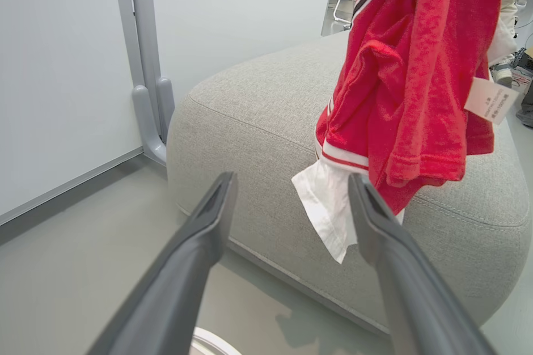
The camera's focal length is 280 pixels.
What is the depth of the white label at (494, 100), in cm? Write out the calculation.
Physical size ~ 3.1 cm
Edge pixels: (470, 88), (509, 108)
Apparent size = sqrt((509 - 470)**2 + (108 - 88)**2) = 44 px
Depth = focal length * physical size / apparent size = 280 * 3.1 / 44 = 19.7 cm
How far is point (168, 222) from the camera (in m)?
0.657
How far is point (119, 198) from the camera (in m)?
0.691
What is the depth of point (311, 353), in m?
0.482
